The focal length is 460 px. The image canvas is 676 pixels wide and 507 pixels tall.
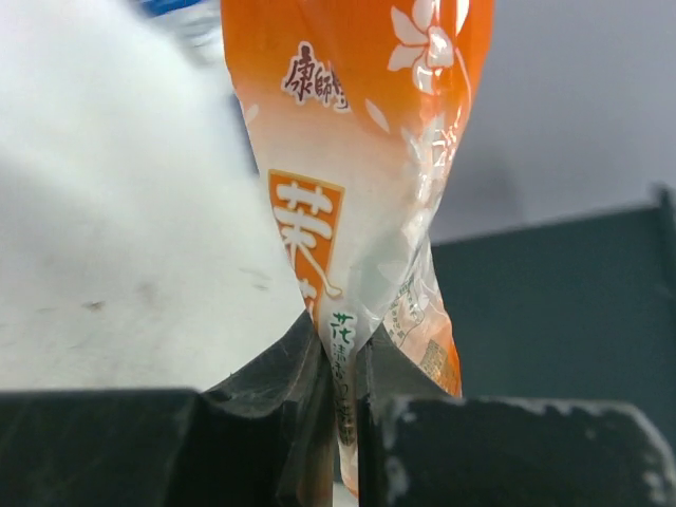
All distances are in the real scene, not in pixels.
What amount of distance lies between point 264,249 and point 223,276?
5.9 centimetres

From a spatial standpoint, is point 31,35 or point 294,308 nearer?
point 31,35

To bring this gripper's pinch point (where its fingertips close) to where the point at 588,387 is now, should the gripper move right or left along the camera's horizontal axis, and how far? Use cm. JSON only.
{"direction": "right", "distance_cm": 20.3}

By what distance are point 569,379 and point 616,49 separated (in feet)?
0.953

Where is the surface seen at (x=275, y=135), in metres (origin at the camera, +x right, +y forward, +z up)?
(-0.013, 0.096, 0.024)

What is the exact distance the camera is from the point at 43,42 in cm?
27.8

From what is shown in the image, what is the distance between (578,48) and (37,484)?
47.3cm

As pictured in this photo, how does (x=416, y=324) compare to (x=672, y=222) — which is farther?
(x=672, y=222)

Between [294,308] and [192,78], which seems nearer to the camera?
[192,78]

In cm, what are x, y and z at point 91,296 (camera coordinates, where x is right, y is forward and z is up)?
(-15.2, 28.7, -2.6)

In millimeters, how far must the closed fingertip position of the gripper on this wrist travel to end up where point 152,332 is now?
219

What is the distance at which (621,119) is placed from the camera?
459 mm

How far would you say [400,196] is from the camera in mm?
87

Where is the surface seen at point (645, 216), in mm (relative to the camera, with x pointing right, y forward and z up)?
(277, 395, 34)

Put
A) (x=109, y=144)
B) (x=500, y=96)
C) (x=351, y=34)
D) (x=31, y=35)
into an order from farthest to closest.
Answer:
(x=500, y=96) → (x=109, y=144) → (x=31, y=35) → (x=351, y=34)

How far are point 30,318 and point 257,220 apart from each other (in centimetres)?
20.8

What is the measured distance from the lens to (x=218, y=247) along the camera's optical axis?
0.384 metres

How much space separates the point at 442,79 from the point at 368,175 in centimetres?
2.2

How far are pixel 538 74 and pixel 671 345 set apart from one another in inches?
10.49

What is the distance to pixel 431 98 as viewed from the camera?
0.081 metres

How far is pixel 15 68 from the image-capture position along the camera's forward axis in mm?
263

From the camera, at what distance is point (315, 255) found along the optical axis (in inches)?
3.89

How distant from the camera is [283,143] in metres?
0.095

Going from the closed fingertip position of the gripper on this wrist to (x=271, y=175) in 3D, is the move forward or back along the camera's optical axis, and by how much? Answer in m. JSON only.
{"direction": "back", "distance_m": 0.051}

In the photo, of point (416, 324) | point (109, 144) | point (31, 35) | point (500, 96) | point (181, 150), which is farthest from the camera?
point (500, 96)

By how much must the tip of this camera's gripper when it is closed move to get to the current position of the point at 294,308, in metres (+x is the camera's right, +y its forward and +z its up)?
(-0.046, 0.317, -0.038)

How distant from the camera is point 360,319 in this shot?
0.100 m
